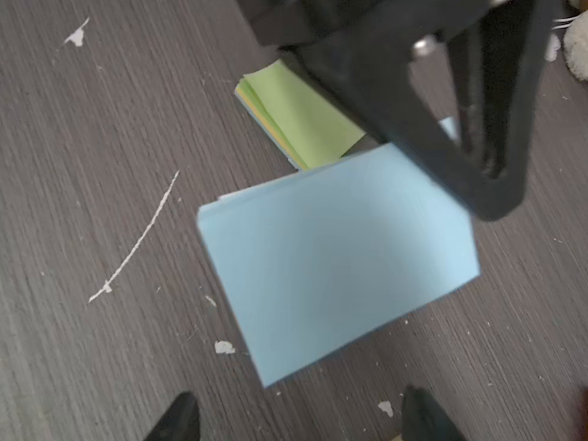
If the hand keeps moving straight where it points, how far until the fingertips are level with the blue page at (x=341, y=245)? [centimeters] approx. 3.2 cm
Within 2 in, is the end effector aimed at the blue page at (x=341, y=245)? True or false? true
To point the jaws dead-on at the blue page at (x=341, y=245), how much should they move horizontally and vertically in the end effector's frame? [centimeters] right: 0.8 cm, then up: 2.1 cm
